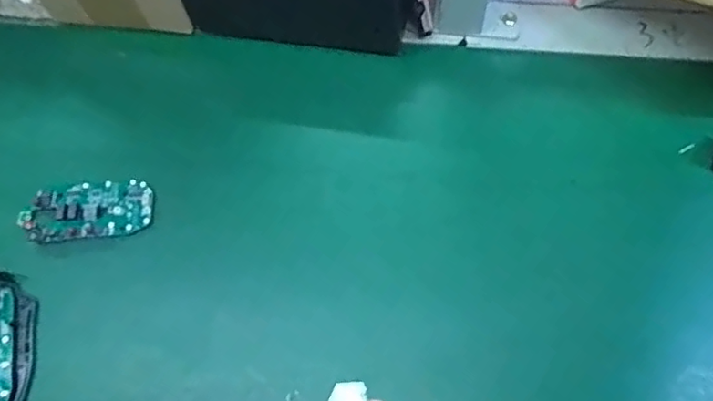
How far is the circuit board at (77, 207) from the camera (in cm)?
44.4
